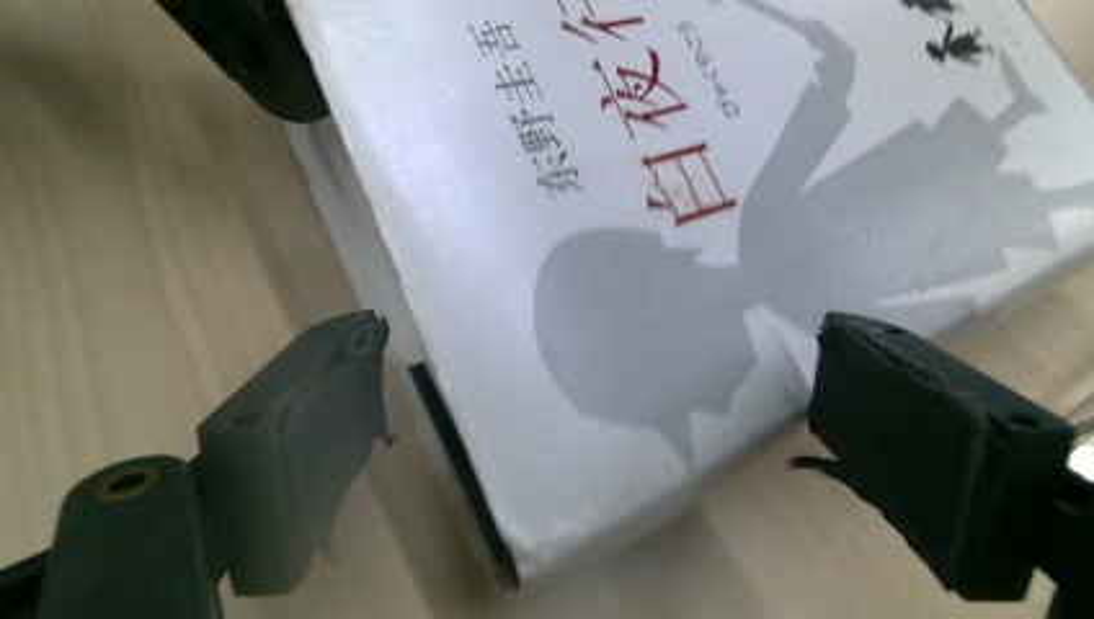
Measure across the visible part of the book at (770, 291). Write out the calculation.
Physical size ≈ 16.7 cm
Opposite edges: (359, 291), (1033, 291)
Size in the image = 1033 - 359 = 674 px
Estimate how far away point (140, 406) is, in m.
0.120
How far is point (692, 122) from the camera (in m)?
0.115
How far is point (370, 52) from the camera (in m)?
0.100
